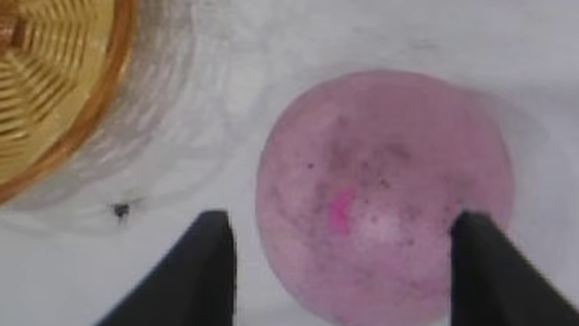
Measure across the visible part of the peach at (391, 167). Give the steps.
Actual size ≈ 6.6 cm
Endpoints: (339, 325), (423, 75)
Size in pixels = √((423 - 339)² + (325 - 75)²) = 264 px
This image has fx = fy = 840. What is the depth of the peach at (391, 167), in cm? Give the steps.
Depth = focal length × actual size / size in pixels = 840 × 6.6 / 264 = 21.0 cm
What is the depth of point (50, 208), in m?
0.24
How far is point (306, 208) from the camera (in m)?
0.20
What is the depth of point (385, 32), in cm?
23.1
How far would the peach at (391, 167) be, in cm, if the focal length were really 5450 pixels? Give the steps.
Depth = focal length × actual size / size in pixels = 5450 × 6.6 / 264 = 136.2 cm
